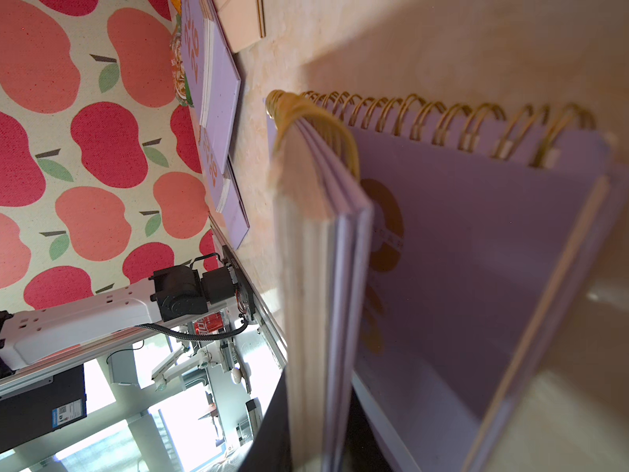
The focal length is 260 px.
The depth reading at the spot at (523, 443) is 3.8 inches.
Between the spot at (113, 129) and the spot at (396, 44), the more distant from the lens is the spot at (113, 129).
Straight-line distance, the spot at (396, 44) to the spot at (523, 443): 5.6 inches.
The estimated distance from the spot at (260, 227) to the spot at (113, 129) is 22.2 inches.
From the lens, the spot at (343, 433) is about 2.8 inches away.
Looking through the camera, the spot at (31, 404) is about 30.6 inches away.
